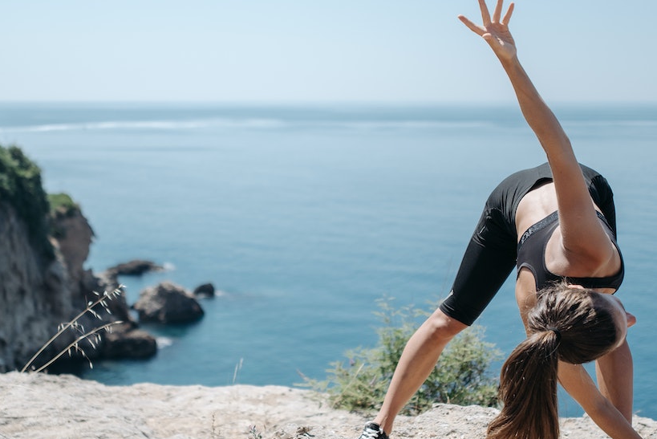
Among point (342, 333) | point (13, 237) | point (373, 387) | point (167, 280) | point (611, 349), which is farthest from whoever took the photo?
point (167, 280)

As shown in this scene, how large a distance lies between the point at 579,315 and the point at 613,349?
0.88ft

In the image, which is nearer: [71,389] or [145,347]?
[71,389]

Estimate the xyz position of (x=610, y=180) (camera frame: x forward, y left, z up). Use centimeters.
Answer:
(4440, -1743, 237)

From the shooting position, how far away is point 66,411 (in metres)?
5.24

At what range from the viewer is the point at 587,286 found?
305 centimetres

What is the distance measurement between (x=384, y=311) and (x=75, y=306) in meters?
36.5

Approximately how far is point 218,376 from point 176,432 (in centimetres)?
3217

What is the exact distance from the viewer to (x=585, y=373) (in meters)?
3.13

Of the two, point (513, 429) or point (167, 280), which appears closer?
point (513, 429)

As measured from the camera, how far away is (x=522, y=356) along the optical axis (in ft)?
9.37

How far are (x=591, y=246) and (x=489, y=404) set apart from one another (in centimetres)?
314

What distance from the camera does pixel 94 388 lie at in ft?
20.8

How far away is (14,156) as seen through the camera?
37.3m

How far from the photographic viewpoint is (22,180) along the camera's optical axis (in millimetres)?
36049

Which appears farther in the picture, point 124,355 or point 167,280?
point 167,280

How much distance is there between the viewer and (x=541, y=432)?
9.81 ft

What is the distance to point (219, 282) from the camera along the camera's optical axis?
172 feet

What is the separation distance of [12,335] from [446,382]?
3067 centimetres

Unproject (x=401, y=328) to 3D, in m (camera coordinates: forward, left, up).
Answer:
(5.86, -0.61, -0.92)

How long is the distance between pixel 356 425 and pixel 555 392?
2007 millimetres

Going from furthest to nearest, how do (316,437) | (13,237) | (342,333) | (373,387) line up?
(342,333) > (13,237) > (373,387) > (316,437)

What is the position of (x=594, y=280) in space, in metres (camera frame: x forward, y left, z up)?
(3.04, -1.13, -0.26)
